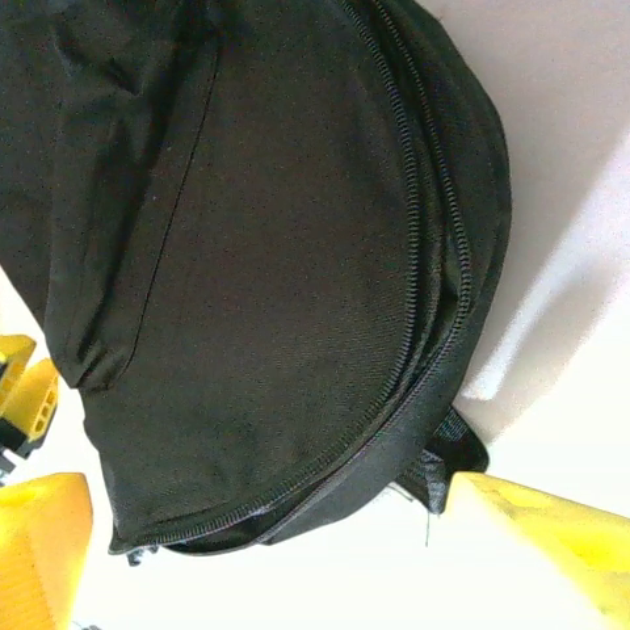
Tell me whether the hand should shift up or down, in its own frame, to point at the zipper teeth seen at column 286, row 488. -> down
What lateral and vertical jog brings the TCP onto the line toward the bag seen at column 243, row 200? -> 11 millimeters to the left; 16 millimeters up
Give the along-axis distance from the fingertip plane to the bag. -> around 156 millimeters
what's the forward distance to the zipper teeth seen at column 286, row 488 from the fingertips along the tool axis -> around 59 millimeters
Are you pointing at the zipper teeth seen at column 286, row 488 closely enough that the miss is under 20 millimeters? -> no
